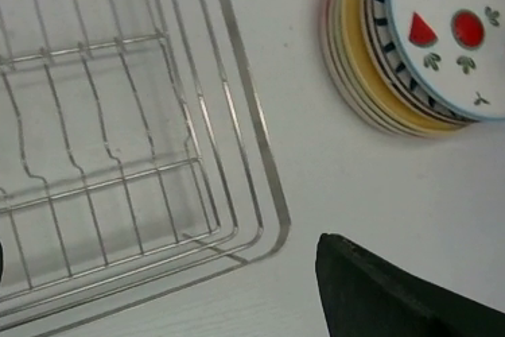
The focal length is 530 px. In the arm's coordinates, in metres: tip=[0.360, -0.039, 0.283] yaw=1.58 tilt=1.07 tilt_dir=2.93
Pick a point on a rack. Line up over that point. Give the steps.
Rack: at (232, 58)
Going straight down, the gripper lands at: (40, 258)
Offset right in the picture ~ 0.166 m
Offset up in the picture ~ 0.181 m
Picture right, in the arm's axes = (cos(yaw), sin(yaw)) = (cos(1.58), sin(1.58)) = (-0.009, 1.000)
Picture up, in the arm's axes = (-sin(yaw), cos(yaw)) = (-1.000, -0.009)
Move = offset right * picture right + offset up * picture up = 0.166 * (-0.009, 1.000) + 0.181 * (-1.000, -0.009) = (-0.182, 0.164) m
New position = tip + move = (0.360, -0.039) + (-0.182, 0.164) = (0.178, 0.125) m
Distance to move = sqrt((-0.182)**2 + 0.164**2) = 0.245 m
Lined up already (within 0.02 m)? 0.245 >= 0.02, so no
